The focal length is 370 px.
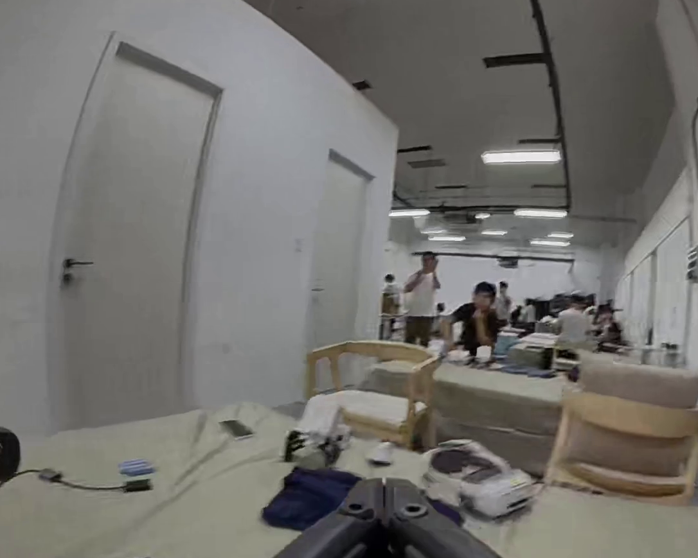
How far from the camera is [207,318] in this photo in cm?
230.3

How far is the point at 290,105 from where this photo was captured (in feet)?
9.174

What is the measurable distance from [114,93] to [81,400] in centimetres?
171.2

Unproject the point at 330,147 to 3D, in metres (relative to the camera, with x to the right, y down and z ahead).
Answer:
(-0.189, -1.216, 3.262)

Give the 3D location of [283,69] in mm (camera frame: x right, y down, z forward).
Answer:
(-557, -1709, 2678)

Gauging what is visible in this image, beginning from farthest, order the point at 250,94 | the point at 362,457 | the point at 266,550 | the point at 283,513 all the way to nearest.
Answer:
1. the point at 250,94
2. the point at 362,457
3. the point at 283,513
4. the point at 266,550

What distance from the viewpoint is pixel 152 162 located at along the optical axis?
1964mm

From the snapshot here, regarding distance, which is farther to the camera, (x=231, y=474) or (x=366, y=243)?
(x=366, y=243)

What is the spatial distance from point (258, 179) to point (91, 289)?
1.389 m

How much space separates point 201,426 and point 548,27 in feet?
20.557

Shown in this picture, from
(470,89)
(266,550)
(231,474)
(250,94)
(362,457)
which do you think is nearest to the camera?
(266,550)

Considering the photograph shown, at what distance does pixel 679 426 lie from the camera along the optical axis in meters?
0.705

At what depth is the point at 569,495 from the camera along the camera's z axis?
2.334 ft

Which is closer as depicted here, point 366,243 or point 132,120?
point 132,120

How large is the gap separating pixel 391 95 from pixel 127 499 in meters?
7.835

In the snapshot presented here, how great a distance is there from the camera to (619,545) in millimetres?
461

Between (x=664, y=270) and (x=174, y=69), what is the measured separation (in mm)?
6137

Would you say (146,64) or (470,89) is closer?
(146,64)

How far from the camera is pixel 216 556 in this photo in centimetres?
47.1

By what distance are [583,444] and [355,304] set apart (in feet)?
9.790

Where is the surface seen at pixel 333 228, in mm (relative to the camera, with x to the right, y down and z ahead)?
(-151, -480, 3442)

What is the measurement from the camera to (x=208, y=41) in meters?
2.096

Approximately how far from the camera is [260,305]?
268.8cm
